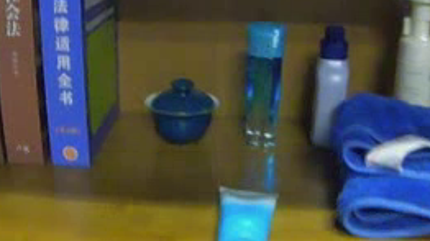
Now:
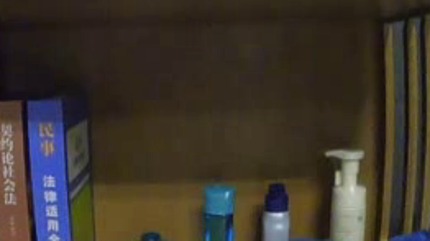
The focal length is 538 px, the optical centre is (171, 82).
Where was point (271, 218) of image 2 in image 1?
[327, 68]
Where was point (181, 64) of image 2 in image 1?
out of view
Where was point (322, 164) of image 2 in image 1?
[388, 10]
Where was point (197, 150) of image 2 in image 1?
out of view
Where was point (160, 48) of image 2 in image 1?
out of view
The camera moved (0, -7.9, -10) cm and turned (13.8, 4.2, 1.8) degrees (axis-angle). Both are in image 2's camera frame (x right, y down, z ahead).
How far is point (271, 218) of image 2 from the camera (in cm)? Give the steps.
Same point in image 1: (327, 68)
Lens distortion: too large to triangulate
Depth ≈ 61.8 cm
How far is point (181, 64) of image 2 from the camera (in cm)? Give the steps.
Same point in image 1: out of view, so can't triangulate
Depth ≈ 72.5 cm
